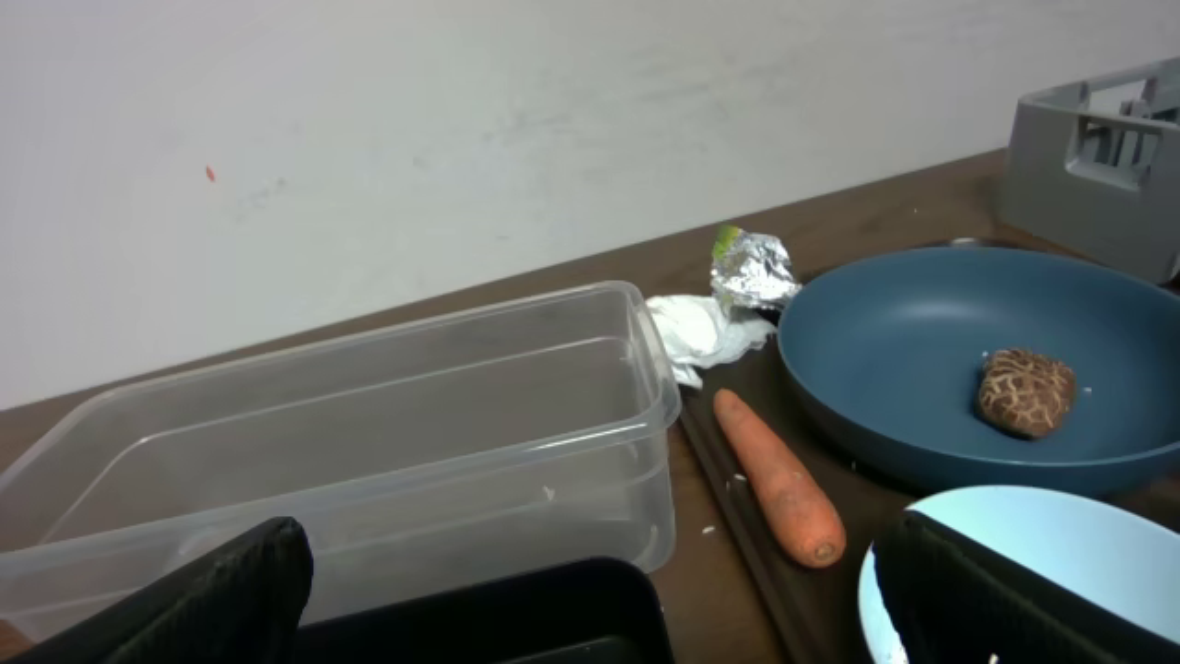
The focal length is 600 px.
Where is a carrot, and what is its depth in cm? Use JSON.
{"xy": [801, 513], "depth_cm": 25.9}
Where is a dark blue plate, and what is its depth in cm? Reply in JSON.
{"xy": [891, 325], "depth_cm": 39.0}
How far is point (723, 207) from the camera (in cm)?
63.6
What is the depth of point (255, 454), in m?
0.361
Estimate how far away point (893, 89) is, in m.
0.613
